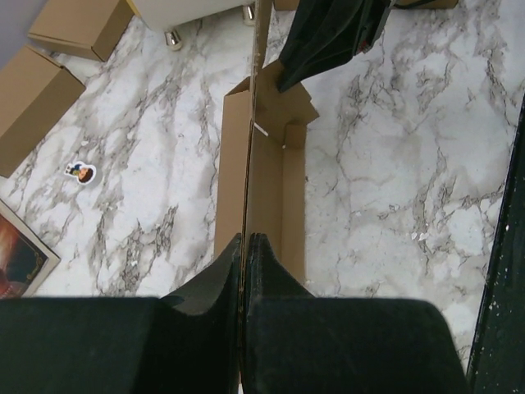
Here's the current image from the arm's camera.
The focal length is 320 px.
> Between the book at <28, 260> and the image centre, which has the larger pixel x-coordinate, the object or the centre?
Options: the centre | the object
the centre
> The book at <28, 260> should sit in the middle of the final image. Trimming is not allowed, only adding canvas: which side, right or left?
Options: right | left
left
